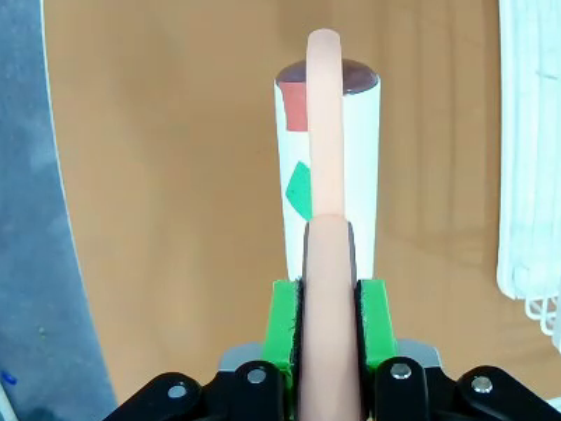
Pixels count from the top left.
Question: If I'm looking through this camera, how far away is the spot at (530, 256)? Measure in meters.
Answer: Approximately 0.478 meters.

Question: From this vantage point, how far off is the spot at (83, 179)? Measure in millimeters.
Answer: Approximately 464 millimeters.

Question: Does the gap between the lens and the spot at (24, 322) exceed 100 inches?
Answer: No.

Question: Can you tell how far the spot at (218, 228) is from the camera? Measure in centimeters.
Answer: Approximately 47.8 centimeters.

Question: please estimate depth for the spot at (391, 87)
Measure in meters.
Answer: Approximately 0.433 meters.

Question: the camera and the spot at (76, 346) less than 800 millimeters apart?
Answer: No.

